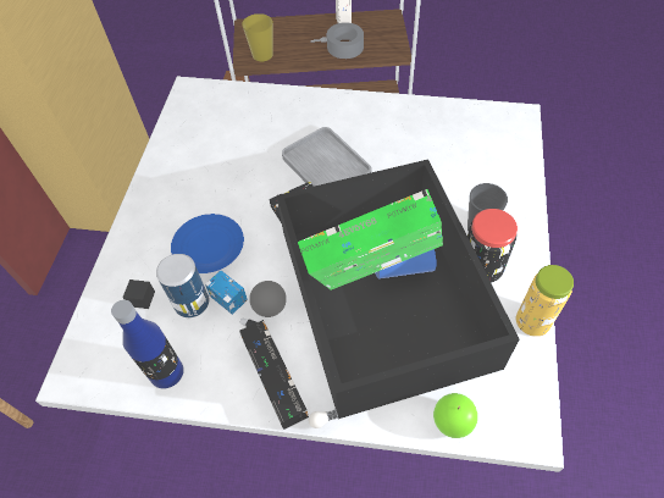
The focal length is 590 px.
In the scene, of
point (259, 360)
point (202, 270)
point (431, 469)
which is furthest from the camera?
point (431, 469)

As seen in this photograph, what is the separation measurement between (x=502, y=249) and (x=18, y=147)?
63.26 inches

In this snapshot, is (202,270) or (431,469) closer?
(202,270)

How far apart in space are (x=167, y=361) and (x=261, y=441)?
0.920m

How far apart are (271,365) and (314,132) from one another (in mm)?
574

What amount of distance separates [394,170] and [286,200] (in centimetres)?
21.4

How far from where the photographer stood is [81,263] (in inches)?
85.96

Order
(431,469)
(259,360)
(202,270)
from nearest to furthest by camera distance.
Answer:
(259,360), (202,270), (431,469)

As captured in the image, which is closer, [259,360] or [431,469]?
[259,360]

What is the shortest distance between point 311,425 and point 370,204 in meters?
0.452

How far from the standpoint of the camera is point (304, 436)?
3.178ft

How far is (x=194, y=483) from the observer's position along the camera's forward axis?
67.81 inches

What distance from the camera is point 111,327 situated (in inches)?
42.81

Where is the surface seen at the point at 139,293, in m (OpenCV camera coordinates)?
(-0.350, 0.081, 1.081)

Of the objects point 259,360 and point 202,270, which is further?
point 202,270

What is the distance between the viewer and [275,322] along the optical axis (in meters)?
1.079

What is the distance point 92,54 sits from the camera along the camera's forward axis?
1.935 m

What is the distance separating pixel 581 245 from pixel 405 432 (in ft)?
4.801

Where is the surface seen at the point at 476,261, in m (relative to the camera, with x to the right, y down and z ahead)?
(0.247, 0.022, 0.995)

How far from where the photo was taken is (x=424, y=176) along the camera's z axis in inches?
45.06

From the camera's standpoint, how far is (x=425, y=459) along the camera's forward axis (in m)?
1.732

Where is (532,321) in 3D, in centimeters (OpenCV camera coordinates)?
(34.6, 12.5, 100.0)

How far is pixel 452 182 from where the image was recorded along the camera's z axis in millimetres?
1253
